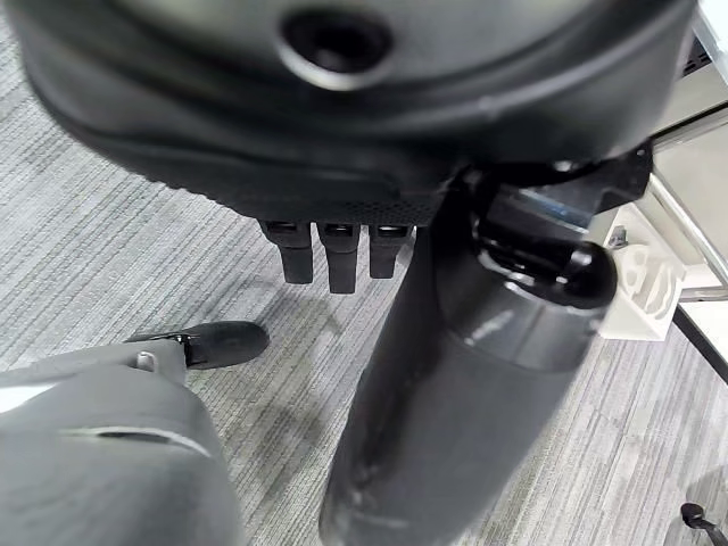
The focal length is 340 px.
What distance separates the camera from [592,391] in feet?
2.695

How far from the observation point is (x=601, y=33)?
3.9 cm

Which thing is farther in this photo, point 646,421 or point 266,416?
point 646,421

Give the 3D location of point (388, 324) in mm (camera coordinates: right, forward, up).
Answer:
(2, 79, -9)

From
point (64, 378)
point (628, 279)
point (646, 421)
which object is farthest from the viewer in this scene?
point (646, 421)

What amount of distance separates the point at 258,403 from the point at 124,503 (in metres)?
0.513

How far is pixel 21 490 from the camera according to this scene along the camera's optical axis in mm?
95

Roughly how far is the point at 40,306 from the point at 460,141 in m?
0.675

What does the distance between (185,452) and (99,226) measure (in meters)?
0.545

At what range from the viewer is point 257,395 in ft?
1.928

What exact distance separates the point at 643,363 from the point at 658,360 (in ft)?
0.197

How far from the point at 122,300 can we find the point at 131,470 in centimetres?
51.7

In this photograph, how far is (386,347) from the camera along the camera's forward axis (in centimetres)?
7.6

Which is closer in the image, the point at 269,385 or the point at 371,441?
the point at 371,441

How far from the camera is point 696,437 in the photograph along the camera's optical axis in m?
0.946

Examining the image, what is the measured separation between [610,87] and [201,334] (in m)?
0.525

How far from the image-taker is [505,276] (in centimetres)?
5.9

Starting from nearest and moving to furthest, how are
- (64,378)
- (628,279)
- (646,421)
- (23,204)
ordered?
(64,378) → (23,204) → (628,279) → (646,421)

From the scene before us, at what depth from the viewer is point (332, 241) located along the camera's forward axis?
0.132 m

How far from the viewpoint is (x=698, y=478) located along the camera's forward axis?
3.049ft

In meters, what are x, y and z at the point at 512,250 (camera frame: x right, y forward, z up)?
(0.023, 0.062, 0.006)

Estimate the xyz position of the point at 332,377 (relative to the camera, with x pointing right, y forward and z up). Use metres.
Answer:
(-0.088, 0.627, -0.164)

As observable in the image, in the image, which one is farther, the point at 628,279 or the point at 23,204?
the point at 628,279
